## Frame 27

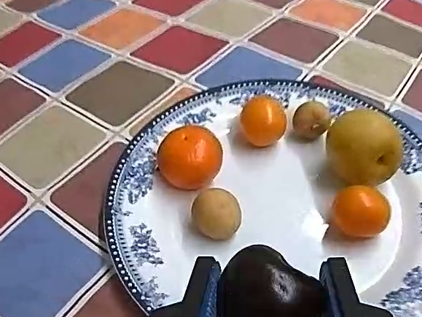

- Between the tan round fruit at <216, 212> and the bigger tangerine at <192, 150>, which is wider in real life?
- the bigger tangerine
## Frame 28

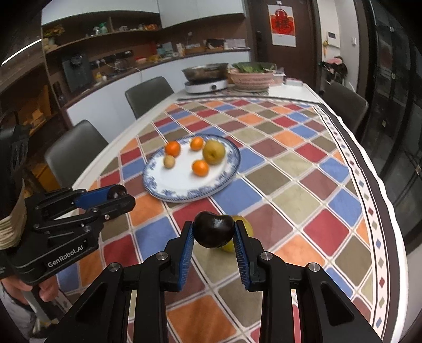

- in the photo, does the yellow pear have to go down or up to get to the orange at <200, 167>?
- up
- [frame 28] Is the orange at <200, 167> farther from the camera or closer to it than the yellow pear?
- farther
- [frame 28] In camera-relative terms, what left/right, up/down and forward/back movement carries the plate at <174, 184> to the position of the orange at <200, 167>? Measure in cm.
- right: 5.0 cm, then up: 3.4 cm, then back: 0.7 cm
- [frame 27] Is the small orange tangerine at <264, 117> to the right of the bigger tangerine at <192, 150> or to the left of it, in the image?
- right
